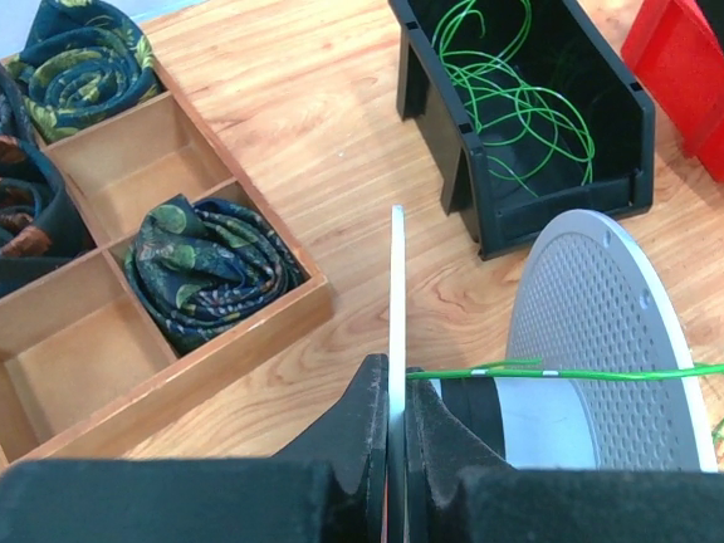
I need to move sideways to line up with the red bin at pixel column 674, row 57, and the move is eight inches right.
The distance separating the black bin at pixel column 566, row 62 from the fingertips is twelve inches.
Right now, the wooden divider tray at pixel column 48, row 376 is ten inches from the gripper tips.
